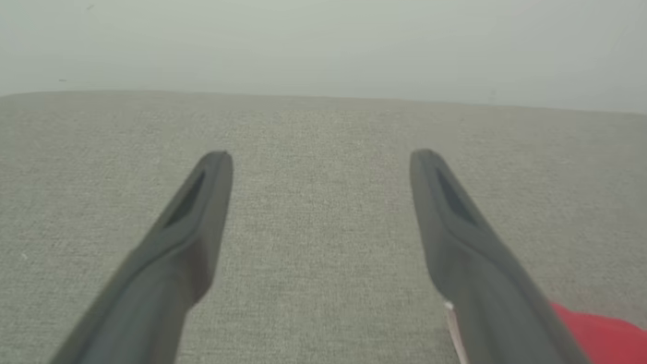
how far is it point x=629, y=84 to point x=0, y=321
(in centimetres) Answer in JSON. Answer: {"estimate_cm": 79.8}
distance from camera to point x=312, y=44 (centimetres)? Answer in JSON. Answer: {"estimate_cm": 63.4}
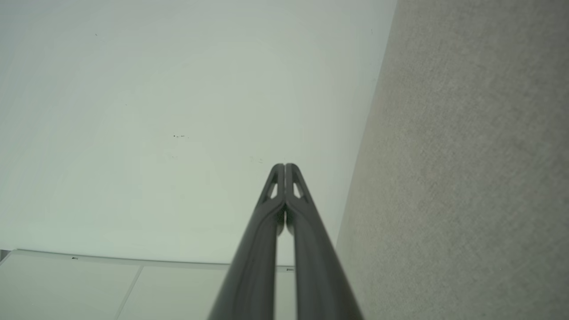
how far is it point x=502, y=115 to point x=66, y=270
(in centimetres) Answer in JSON. Answer: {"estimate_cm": 131.9}
distance from camera to point x=347, y=249 (centimetres)? Answer in JSON. Answer: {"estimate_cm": 48.4}
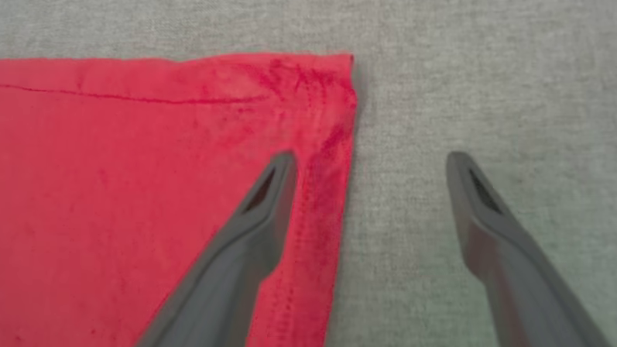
how far is it point x=151, y=269 to point x=203, y=66
(in centimetres) Answer in JSON. Answer: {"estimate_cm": 7.5}
distance from camera to point x=587, y=5 (centimetres)? Answer in JSON. Answer: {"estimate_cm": 11.2}
